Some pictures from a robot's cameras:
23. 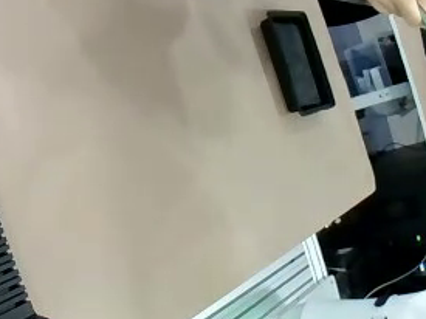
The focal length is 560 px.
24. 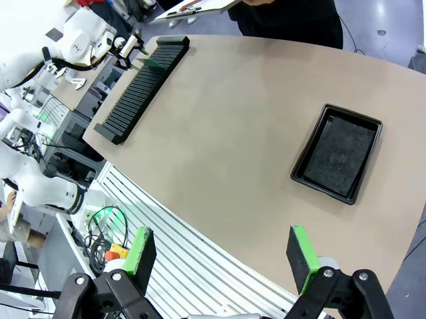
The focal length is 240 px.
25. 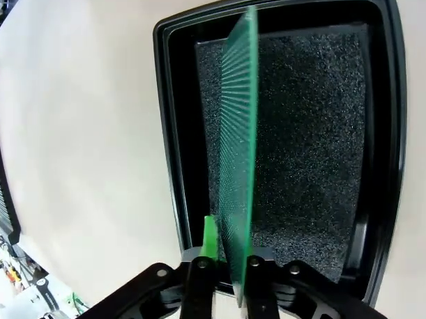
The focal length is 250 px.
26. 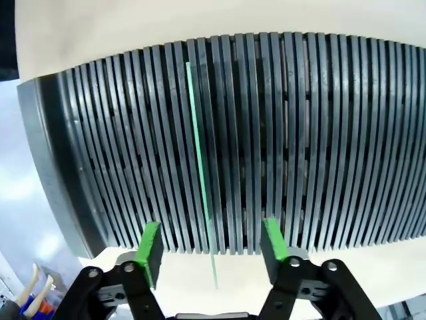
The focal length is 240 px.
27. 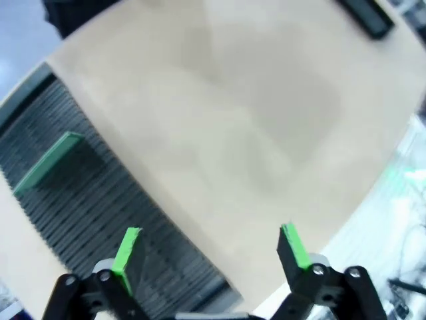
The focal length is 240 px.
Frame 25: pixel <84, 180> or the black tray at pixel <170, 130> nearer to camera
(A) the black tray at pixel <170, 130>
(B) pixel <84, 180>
(A)
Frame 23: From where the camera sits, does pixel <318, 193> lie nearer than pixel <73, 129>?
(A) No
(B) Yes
(A)
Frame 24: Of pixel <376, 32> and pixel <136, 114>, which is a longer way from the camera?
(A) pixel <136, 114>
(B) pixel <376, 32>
(B)
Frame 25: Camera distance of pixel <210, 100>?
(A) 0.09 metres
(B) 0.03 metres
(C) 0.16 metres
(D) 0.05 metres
(C)
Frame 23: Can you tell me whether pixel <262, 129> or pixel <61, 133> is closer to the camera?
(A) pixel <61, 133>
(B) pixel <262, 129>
(A)
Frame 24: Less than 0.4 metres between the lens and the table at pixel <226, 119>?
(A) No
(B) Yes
(A)
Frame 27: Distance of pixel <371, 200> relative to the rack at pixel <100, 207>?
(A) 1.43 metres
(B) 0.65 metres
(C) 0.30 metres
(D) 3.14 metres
(B)
